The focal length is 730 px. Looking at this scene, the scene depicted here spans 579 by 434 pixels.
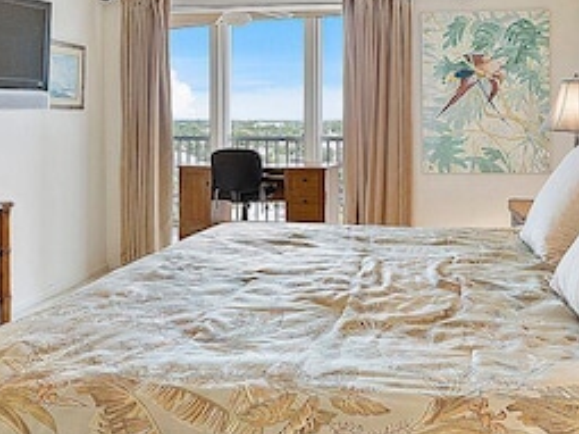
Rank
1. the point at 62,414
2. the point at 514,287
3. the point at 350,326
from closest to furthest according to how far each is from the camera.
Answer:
the point at 62,414 < the point at 350,326 < the point at 514,287

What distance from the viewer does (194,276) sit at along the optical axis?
2236mm

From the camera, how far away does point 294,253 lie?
8.47 feet

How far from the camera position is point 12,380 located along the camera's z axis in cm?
140

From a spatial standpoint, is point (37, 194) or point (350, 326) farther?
point (37, 194)

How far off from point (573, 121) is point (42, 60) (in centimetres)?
309

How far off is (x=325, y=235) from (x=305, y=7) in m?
3.03

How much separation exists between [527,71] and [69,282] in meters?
3.57

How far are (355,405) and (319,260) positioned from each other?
1203mm

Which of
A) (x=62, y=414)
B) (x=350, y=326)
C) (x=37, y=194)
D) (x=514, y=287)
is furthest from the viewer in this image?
(x=37, y=194)

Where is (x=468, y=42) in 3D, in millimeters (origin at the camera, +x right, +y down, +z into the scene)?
(1312, -1277, 5105)

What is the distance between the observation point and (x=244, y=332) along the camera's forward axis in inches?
66.0

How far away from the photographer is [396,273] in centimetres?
221

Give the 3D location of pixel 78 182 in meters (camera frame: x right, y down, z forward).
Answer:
(-1.49, -0.27, 5.47)

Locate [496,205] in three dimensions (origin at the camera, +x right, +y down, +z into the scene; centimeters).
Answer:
(153, -9, 525)

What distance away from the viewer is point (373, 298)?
193 cm

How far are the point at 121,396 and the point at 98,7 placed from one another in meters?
4.82

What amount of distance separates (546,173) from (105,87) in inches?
134

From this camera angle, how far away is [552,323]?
5.41ft

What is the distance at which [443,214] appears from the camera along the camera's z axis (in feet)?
17.6

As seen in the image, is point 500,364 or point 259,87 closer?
point 500,364

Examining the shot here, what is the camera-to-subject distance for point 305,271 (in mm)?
2288
